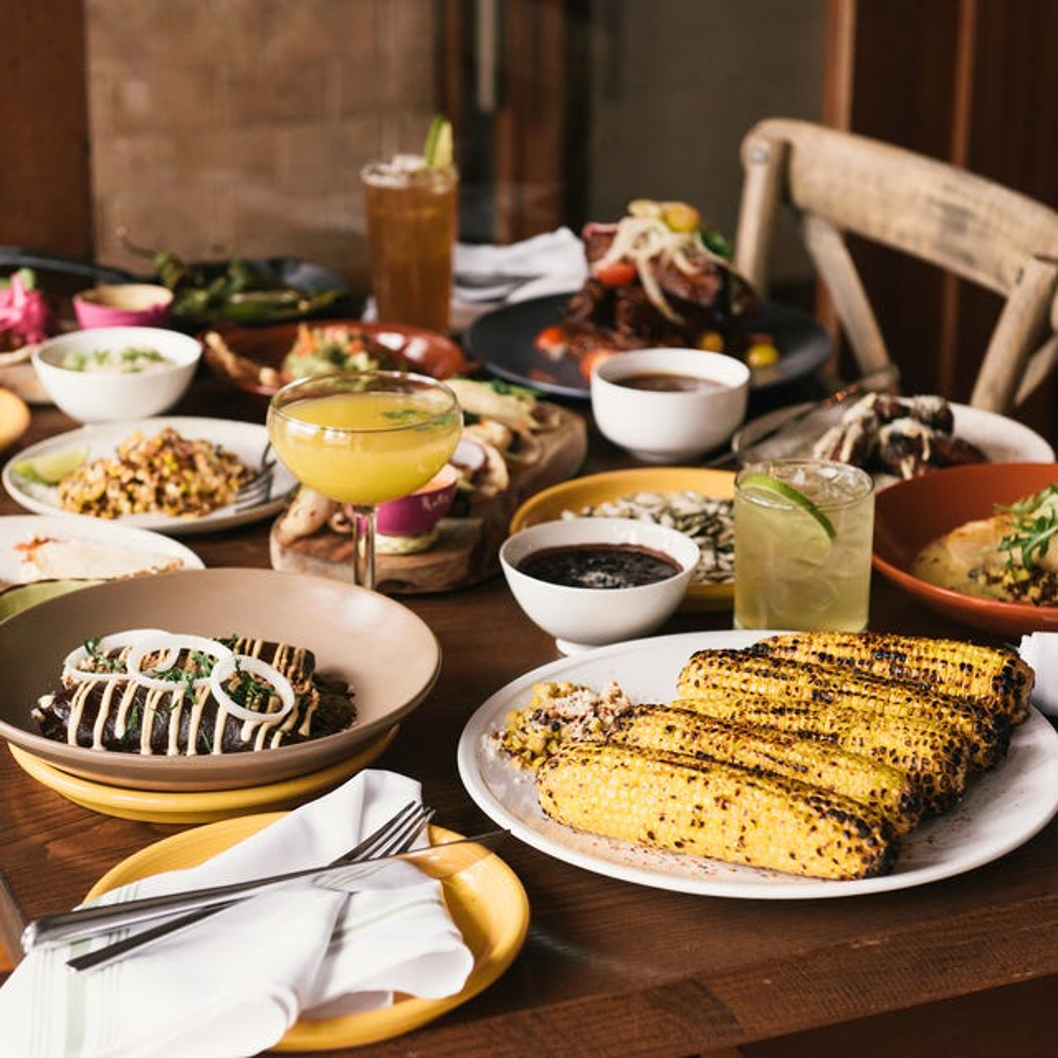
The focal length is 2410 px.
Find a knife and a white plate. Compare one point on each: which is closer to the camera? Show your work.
Knife: at (253, 886), depth ≈ 103.1 cm
White plate: at (969, 428), depth ≈ 166.0 cm
Compare the depths: 103.1 < 166.0
Closer to the camera: knife
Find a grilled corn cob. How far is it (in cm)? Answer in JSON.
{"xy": [713, 812], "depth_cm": 108.1}
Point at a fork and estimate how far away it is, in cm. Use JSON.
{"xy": [223, 895], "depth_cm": 102.4}
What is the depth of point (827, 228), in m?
2.216
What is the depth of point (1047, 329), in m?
1.817
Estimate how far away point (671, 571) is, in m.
1.350
